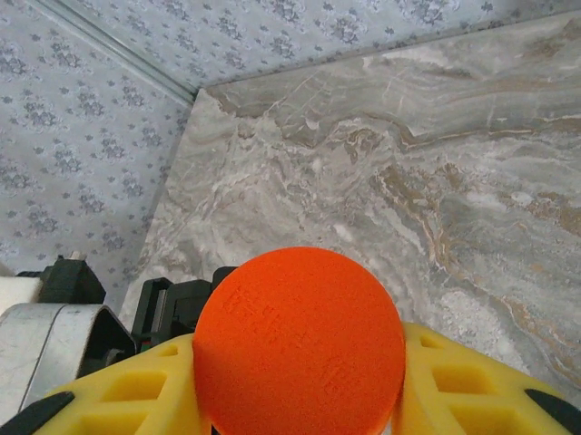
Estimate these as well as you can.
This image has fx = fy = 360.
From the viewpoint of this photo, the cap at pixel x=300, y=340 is 7.4 centimeters away.
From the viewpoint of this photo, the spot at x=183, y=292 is 15.3 centimeters away.
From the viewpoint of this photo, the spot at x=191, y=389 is 6.9 centimeters away.
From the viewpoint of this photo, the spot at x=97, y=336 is 8.8 centimeters away.
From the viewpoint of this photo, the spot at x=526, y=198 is 32.6 centimeters away.
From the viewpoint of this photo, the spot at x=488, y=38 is 39.4 centimeters away.
